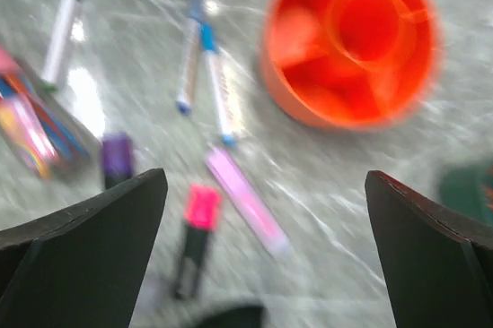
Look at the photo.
Operator: After mirroring the image horizontally, which of the two has the smaller x coordinate, the purple-capped marker at pixel (117,144) or the pink-capped marker at pixel (220,163)?
Robot: the pink-capped marker
Operator: Pushing the pink-capped marker at pixel (220,163) away from the purple-capped marker at pixel (117,144): right or left, camera view?
Robot: right
